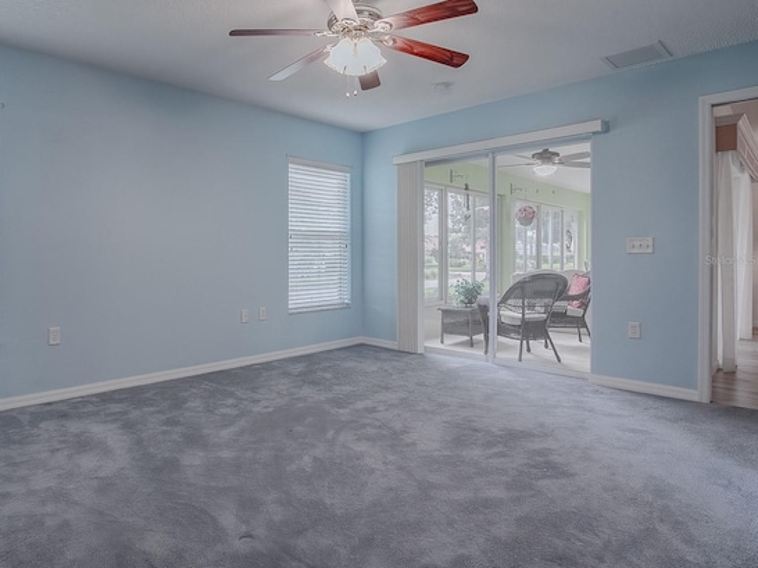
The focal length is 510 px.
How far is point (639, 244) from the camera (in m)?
3.920
